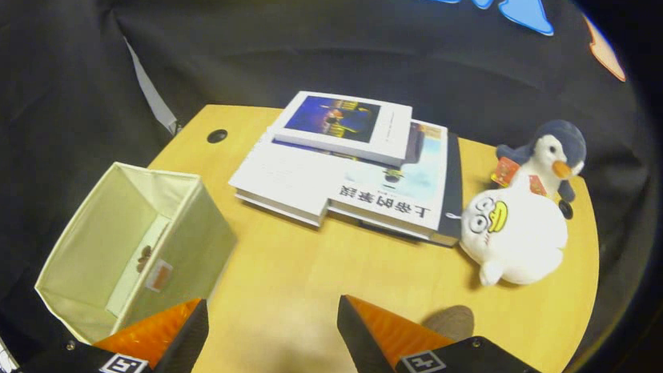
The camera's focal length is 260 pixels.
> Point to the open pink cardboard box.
The camera can't see the open pink cardboard box from here.
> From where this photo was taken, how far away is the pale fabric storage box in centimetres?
36.1 centimeters.
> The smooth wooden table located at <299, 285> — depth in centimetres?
35.3 centimeters.
